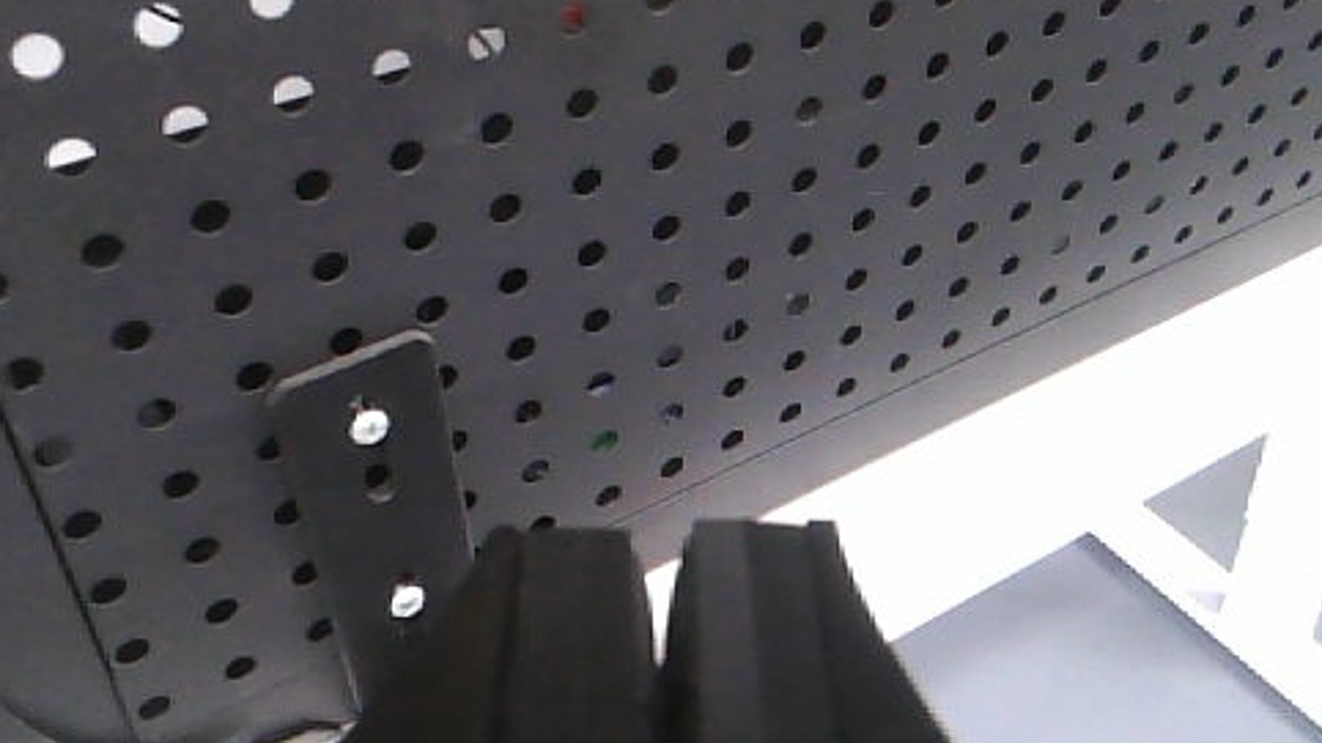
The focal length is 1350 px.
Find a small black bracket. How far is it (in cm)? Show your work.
Position in the image: (366, 440)
Edge pixels: (307, 535), (460, 503)
Apparent size = sqrt((460 - 307)^2 + (535 - 503)^2) = 156 px
Actual size: about 2.9 cm
Depth = focal length * actual size / apparent size = 1350 * 2.9 / 156 = 25.1 cm
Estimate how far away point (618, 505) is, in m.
0.289
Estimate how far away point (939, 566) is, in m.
0.327
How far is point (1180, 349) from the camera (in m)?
0.372
